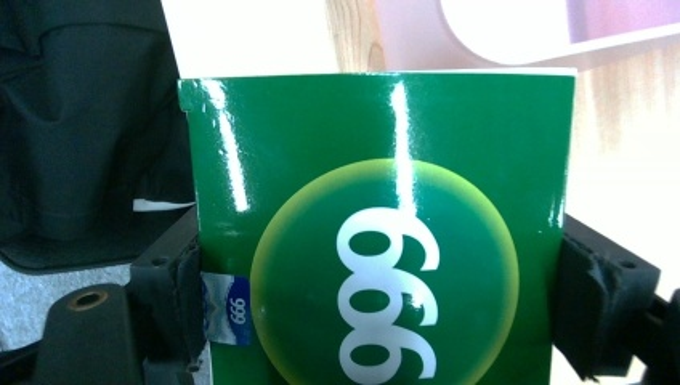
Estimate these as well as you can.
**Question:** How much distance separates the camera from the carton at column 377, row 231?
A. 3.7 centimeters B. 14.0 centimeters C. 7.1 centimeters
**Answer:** C.

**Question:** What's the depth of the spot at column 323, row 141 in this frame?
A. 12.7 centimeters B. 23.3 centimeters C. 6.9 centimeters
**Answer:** C.

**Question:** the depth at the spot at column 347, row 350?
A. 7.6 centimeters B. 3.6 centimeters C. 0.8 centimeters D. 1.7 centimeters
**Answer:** A.

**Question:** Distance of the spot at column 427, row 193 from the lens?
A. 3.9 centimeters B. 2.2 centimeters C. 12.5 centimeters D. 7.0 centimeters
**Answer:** D.

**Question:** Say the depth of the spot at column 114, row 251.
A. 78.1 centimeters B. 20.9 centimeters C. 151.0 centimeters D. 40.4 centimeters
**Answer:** D.

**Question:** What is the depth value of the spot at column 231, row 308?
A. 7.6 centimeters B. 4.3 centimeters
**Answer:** A.

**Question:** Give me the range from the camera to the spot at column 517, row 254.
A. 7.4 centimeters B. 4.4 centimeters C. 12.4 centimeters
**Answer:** A.

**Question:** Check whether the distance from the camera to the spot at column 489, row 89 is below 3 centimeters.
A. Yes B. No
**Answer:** B.

